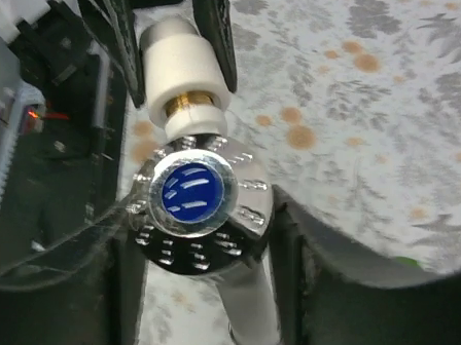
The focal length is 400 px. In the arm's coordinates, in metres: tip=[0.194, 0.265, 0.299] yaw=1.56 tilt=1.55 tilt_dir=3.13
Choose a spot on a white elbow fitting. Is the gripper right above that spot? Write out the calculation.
White elbow fitting: at (188, 98)
Going straight down, the gripper lands at: (207, 193)
Gap right in the image ≈ -0.007 m
Gap up in the image ≈ 0.043 m
Image right, in the arm's axes = (cos(yaw), sin(yaw)) = (cos(1.56), sin(1.56)) = (0.011, 1.000)
Image up, in the arm's axes = (-sin(yaw), cos(yaw)) = (-1.000, 0.011)
Move = gap right × image right + gap up × image up = -0.007 × (0.011, 1.000) + 0.043 × (-1.000, 0.011) = (-0.043, -0.007) m
Target = tip + move = (0.194, 0.265) + (-0.043, -0.007) = (0.151, 0.258) m
Length of the move = √((-0.043)² + (-0.007)²) = 0.044 m
Lined up (within 0.02 m)? 0.044 ≥ 0.02, so no
